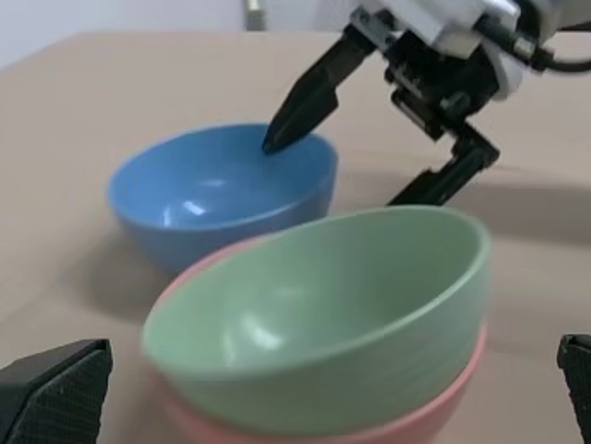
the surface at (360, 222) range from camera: 31.4 centimeters.
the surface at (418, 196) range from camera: 36.2 centimeters.
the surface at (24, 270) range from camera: 41.3 centimeters.
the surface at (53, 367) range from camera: 8.1 centimeters.
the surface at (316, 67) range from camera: 38.1 centimeters.
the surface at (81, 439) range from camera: 8.4 centimeters.
